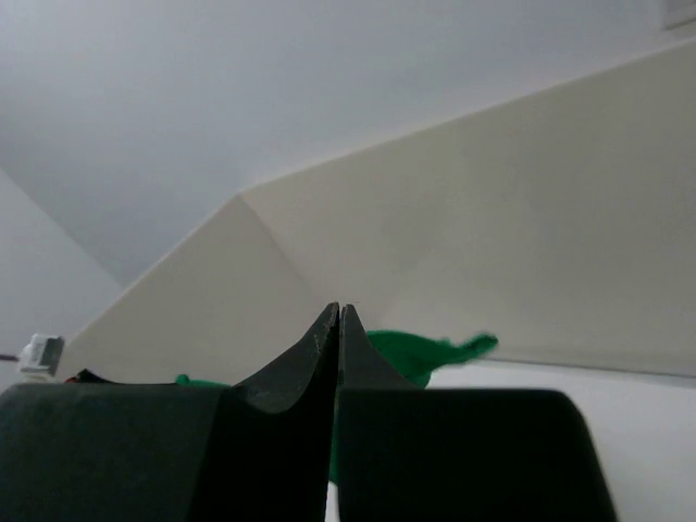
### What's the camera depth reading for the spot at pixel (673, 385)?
about 27.8 inches

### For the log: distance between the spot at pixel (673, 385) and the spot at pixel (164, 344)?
about 36.2 inches

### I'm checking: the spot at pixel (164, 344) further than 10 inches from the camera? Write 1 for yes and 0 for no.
1

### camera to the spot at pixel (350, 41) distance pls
about 25.7 inches

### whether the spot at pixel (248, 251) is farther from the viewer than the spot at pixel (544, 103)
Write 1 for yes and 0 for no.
1

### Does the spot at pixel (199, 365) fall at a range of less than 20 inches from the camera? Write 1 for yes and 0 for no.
0

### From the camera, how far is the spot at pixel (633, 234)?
about 22.9 inches

